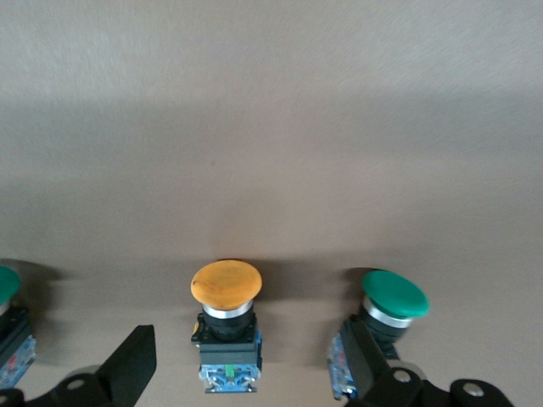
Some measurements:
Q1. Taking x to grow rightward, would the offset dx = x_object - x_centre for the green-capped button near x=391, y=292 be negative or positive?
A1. positive

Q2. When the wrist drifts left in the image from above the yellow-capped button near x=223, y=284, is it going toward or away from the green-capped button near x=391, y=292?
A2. away from

